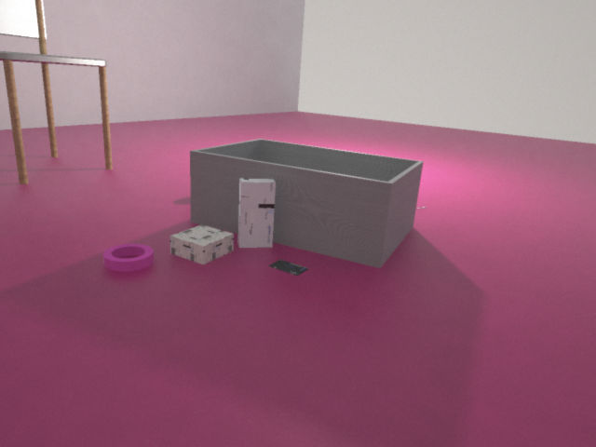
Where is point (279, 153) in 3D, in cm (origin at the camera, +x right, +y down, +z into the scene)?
(-6.6, -25.5, 158.7)

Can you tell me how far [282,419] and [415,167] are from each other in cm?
88.9

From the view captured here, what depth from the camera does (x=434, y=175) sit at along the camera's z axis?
7.664 feet

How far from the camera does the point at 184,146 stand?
2.666m

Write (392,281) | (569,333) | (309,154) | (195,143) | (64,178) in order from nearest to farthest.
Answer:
1. (569,333)
2. (392,281)
3. (309,154)
4. (64,178)
5. (195,143)

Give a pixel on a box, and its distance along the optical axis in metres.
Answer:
(201, 244), 1.049 metres

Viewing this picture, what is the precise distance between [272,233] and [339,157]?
45.2 cm

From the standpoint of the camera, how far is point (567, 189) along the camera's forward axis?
2.226 metres

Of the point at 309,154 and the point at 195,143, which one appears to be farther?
the point at 195,143

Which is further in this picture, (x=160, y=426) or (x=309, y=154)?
(x=309, y=154)

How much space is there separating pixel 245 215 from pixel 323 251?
0.751 ft

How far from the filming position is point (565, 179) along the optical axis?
250.1 cm

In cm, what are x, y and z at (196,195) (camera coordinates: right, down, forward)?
(-30.5, -8.5, 130.9)

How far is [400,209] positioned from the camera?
1.202 metres

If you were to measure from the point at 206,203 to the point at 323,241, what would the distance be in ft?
1.258

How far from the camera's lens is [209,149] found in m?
1.336

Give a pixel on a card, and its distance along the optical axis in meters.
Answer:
(289,267), 1.072 meters

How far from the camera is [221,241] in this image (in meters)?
1.097

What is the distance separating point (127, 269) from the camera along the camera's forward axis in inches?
39.06
